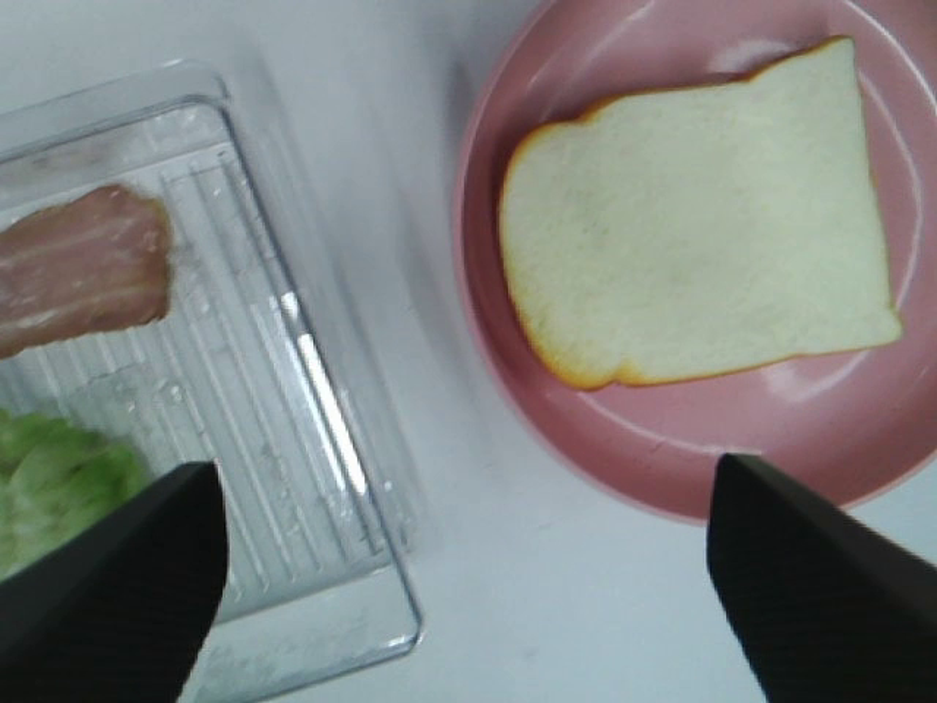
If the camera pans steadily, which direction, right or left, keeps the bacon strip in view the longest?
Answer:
left
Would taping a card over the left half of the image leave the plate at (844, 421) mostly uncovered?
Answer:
yes
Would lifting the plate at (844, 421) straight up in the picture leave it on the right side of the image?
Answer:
yes
